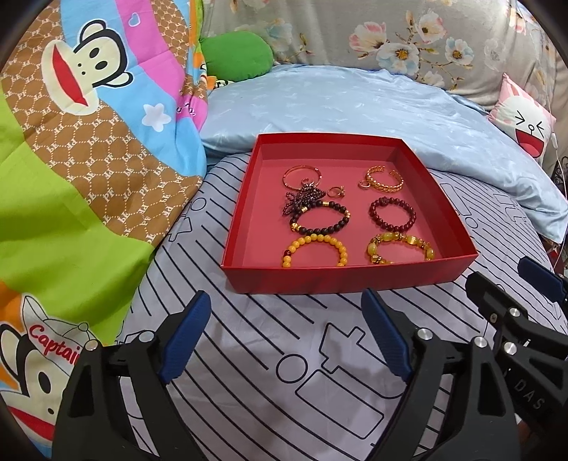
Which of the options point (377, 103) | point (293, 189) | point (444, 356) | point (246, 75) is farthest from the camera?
point (246, 75)

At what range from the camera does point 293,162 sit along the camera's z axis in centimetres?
34.1

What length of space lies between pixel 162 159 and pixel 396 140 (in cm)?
38.4

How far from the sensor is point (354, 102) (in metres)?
0.47

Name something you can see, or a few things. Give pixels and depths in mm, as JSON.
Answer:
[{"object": "striped bedsheet", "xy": [284, 355], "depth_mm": 160}, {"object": "shallow red cardboard tray", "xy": [350, 280], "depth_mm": 172}]

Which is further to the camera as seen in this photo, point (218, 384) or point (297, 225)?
point (297, 225)

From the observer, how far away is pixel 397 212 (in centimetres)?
25.8

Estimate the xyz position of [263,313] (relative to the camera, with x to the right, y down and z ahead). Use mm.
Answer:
(-19, 75, 186)

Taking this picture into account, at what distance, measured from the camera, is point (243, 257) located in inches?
8.84

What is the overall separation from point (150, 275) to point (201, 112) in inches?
14.35

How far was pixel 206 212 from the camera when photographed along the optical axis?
0.905 feet

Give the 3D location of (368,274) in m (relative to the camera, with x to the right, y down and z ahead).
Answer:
(0.068, 0.036, 0.166)

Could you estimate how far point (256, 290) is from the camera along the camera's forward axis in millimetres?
193

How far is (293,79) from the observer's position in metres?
0.66

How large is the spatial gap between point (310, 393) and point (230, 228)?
0.16 meters

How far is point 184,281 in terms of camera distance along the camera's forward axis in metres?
0.21

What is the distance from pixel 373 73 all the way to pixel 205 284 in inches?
41.04

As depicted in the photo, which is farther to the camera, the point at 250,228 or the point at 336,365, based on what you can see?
the point at 250,228
